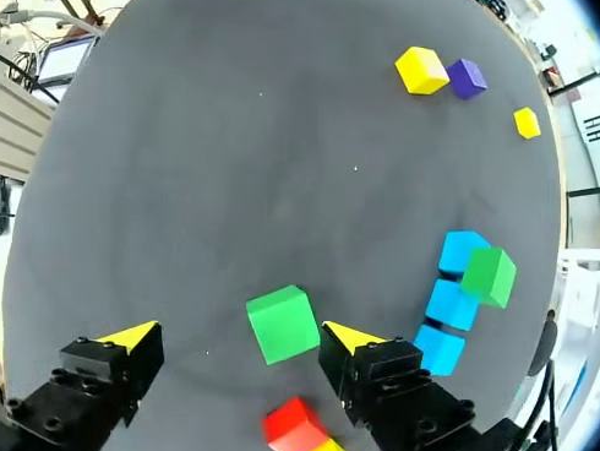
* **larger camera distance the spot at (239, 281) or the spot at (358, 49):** The spot at (358, 49).
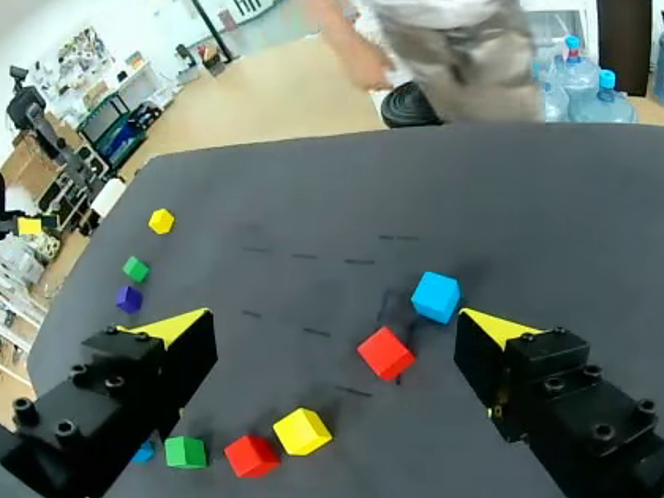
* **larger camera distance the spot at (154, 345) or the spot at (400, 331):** The spot at (400, 331).
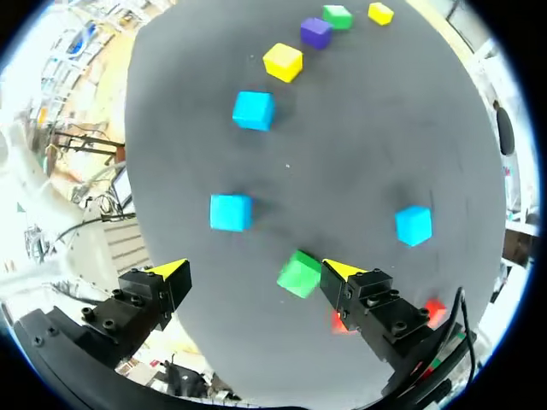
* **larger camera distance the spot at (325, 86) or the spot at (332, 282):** The spot at (325, 86).
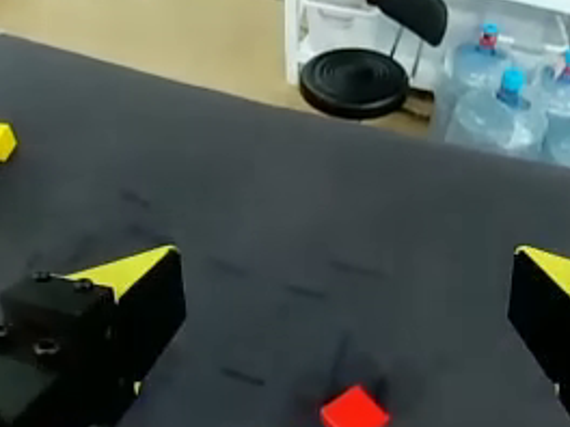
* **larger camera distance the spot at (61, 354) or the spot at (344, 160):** The spot at (344, 160).
